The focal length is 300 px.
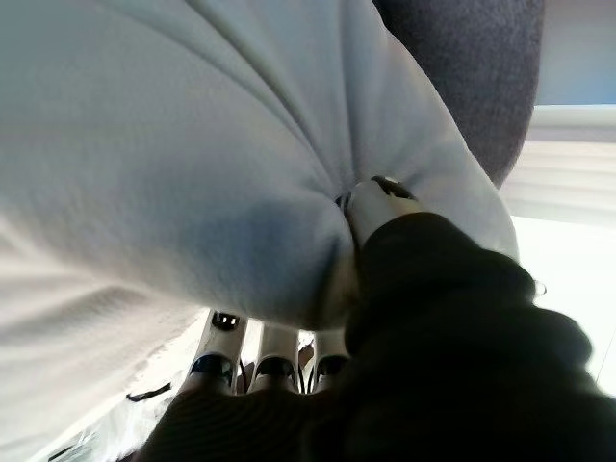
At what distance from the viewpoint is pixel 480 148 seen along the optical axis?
781 mm
